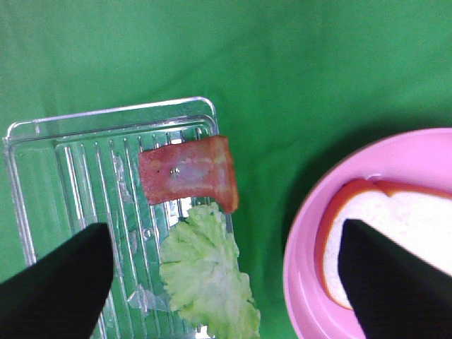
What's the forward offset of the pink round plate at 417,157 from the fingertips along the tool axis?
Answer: 0.131 metres ahead.
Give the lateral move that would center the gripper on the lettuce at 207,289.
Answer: Best guess: 0.011 metres left.
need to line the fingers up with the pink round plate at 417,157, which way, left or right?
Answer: Going by the photo, right.
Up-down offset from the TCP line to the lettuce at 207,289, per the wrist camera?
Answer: It's 0.115 metres down.
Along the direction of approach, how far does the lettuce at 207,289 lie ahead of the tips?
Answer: Around 0.108 metres to go.
